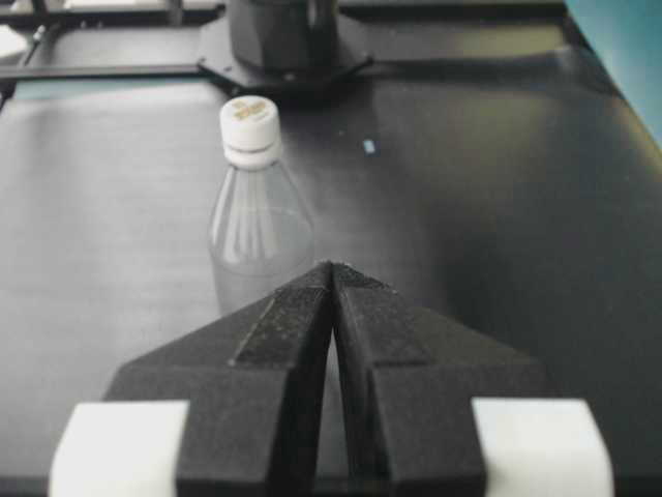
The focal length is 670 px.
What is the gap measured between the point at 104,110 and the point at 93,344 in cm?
32.1

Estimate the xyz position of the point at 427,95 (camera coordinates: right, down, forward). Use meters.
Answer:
(0.111, -0.179, 0.739)

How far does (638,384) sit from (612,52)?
43.9cm

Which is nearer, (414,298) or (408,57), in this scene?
(414,298)

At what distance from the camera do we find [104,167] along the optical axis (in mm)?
630

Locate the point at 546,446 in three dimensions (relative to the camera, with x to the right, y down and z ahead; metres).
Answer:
(0.025, 0.021, 0.076)

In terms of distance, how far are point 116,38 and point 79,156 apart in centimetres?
23.5

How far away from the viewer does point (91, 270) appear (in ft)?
1.736

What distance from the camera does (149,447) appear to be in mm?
76

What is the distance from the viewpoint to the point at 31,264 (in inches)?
21.05

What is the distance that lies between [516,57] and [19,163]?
56.9 cm

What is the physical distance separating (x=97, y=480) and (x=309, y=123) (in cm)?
64.3

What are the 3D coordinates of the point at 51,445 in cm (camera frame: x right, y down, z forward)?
(-17.2, 11.7, 41.9)

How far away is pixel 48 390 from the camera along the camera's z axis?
45.0 centimetres

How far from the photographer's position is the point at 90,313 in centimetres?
49.9

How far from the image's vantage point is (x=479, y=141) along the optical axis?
2.195 feet

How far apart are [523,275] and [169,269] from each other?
0.915 ft

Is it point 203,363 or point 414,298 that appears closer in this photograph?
point 203,363

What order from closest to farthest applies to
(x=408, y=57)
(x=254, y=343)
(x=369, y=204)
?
(x=254, y=343) → (x=369, y=204) → (x=408, y=57)

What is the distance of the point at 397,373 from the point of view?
0.087 metres

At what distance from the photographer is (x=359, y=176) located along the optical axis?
623 millimetres

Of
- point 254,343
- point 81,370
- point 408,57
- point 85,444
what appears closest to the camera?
point 85,444

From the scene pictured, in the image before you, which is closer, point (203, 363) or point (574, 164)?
point (203, 363)
